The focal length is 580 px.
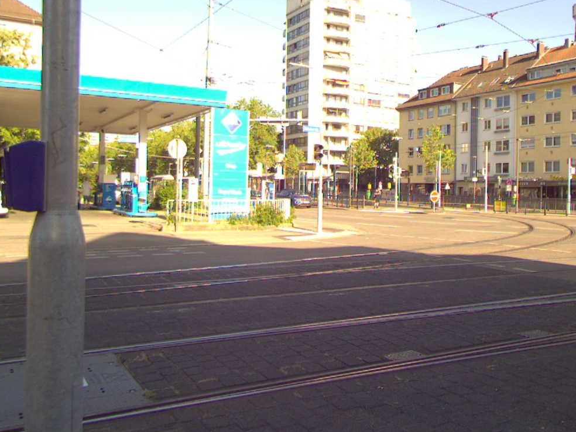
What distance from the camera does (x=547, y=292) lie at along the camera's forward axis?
25.1 feet

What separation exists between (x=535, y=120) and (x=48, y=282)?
230 feet

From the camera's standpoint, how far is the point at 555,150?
66.0 m

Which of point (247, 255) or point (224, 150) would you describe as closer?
point (247, 255)

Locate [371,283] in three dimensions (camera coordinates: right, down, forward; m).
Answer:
(1.18, 0.92, 8.19)

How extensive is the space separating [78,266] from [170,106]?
57.7ft

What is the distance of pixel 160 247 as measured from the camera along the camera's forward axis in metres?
13.4

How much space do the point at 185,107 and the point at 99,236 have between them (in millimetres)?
12194

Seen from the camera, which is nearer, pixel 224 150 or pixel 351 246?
pixel 351 246

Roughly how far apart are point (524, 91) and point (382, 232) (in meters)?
59.9

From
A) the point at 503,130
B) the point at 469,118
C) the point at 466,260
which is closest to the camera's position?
the point at 466,260

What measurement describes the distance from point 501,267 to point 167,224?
11.1m

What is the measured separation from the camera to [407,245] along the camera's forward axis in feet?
44.0

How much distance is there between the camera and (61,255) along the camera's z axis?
11.6m

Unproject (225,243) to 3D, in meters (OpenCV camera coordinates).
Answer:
(-1.54, 0.66, 14.47)

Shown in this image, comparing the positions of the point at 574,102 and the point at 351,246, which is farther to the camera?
the point at 574,102

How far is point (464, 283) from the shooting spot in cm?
811

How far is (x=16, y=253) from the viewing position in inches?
488

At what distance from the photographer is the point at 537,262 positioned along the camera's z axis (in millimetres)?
10483

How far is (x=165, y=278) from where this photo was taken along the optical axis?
27.4 ft

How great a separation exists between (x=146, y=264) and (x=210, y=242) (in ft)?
17.1

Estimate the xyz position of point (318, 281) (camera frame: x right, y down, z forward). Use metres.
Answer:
(0.43, 0.89, 8.22)

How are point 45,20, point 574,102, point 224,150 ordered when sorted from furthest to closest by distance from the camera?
1. point 574,102
2. point 224,150
3. point 45,20
